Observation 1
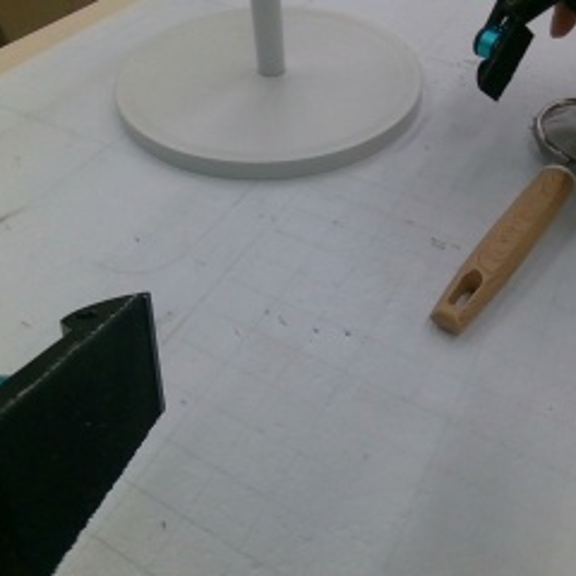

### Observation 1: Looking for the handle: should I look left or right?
right

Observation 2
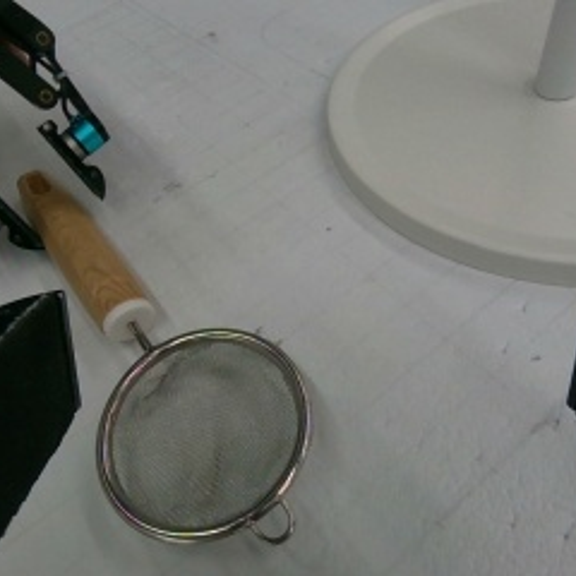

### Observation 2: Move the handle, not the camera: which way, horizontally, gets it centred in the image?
right

